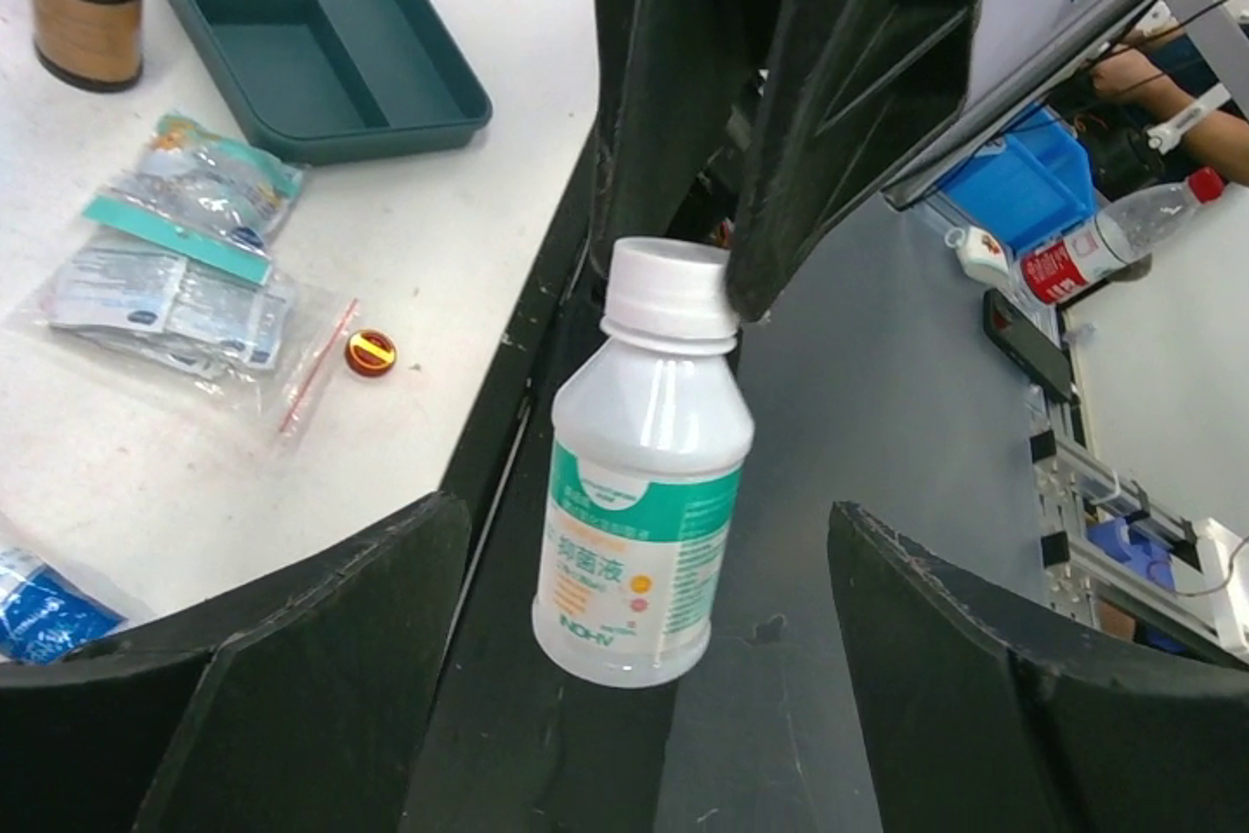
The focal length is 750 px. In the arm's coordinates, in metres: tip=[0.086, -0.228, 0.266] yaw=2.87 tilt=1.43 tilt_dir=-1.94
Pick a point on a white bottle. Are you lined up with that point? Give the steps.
White bottle: pixel (649, 415)
Where the gripper would land, going straight down: (620, 524)
Error right in the image ≈ -0.004 m
Error up in the image ≈ 0.018 m
Image right, in the arm's axes = (cos(yaw), sin(yaw)) = (cos(2.87), sin(2.87)) = (-0.963, 0.268)
Image up, in the arm's axes = (-sin(yaw), cos(yaw)) = (-0.268, -0.963)
Move = error right × image right + error up × image up = -0.004 × (-0.963, 0.268) + 0.018 × (-0.268, -0.963) = (-0.001, -0.018) m
Goal = tip + move = (0.086, -0.228) + (-0.001, -0.018) = (0.085, -0.246) m
Distance to move = √((-0.001)² + (-0.018)²) = 0.018 m
Lined up (within 0.02 m)? 0.018 < 0.02, so yes
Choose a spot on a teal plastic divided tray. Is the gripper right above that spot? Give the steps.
Teal plastic divided tray: pixel (344, 77)
Where the gripper would land, going straight down: (620, 524)
Error right in the image ≈ -0.077 m
Error up in the image ≈ 0.361 m
Image right, in the arm's axes = (cos(yaw), sin(yaw)) = (cos(2.87), sin(2.87)) = (-0.963, 0.268)
Image up, in the arm's axes = (-sin(yaw), cos(yaw)) = (-0.268, -0.963)
Move = error right × image right + error up × image up = -0.077 × (-0.963, 0.268) + 0.361 × (-0.268, -0.963) = (-0.023, -0.368) m
Goal = tip + move = (0.086, -0.228) + (-0.023, -0.368) = (0.063, -0.596) m
Distance to move = √((-0.023)² + (-0.368)²) = 0.369 m
Lined up (within 0.02 m)? 0.369 ≥ 0.02, so no
